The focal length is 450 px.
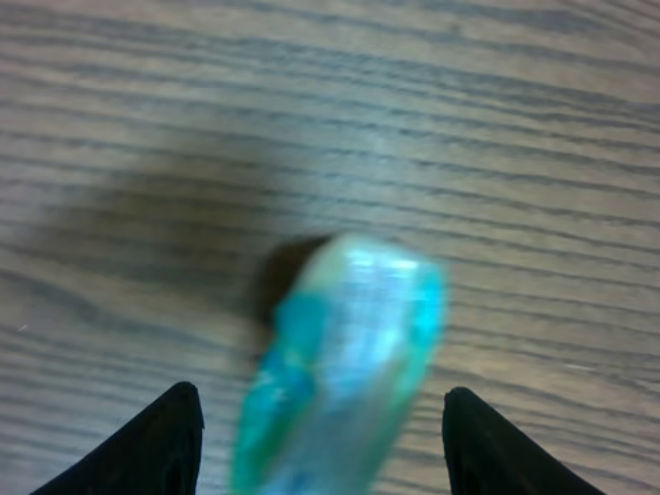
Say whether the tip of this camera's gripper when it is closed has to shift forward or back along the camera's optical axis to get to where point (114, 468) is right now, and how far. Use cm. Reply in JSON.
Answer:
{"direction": "back", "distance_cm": 3.5}

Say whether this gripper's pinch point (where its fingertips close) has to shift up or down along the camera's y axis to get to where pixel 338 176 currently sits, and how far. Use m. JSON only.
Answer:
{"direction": "up", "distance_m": 0.057}

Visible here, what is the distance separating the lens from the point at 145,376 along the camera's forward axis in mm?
134

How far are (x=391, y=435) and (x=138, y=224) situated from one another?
0.101 meters

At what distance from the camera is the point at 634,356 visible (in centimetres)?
16.2

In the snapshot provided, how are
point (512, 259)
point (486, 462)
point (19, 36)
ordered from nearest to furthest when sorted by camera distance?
point (486, 462)
point (19, 36)
point (512, 259)

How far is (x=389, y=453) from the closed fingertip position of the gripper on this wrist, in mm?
63

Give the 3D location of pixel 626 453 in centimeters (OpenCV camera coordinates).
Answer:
(11.0, 7.7, 16.4)

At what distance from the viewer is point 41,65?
0.404ft

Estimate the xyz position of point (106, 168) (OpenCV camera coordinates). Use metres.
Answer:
(-0.064, -0.023, 0.128)

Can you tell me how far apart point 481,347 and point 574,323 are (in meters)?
0.036

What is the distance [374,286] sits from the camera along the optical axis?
0.424 ft

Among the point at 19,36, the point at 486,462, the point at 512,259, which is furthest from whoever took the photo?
the point at 512,259

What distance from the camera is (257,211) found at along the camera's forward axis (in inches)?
5.34

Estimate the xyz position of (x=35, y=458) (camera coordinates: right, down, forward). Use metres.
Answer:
(-0.086, 0.062, 0.130)

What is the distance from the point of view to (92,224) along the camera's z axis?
12.8cm

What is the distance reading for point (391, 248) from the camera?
14.1cm

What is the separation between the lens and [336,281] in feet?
0.426

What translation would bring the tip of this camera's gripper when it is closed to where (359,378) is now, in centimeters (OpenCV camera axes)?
(0.8, 0.3, 3.2)

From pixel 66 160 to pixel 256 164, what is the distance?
0.053 m

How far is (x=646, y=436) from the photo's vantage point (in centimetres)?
16.5

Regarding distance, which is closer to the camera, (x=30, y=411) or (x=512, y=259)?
(x=30, y=411)

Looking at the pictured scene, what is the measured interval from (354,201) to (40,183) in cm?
9.0

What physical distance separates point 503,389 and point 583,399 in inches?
1.27

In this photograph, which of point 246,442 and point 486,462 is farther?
point 246,442

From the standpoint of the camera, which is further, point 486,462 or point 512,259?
point 512,259
